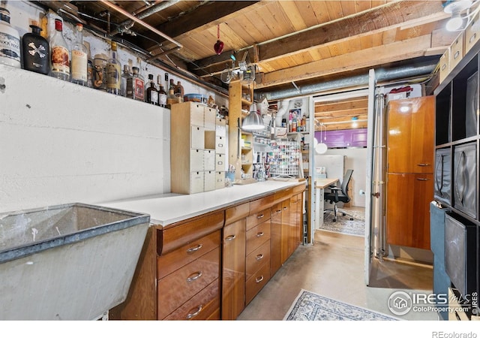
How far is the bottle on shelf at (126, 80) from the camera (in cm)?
170.8
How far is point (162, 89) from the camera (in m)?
1.949
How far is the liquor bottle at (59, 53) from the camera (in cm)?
126.4
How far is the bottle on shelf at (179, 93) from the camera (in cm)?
208.8
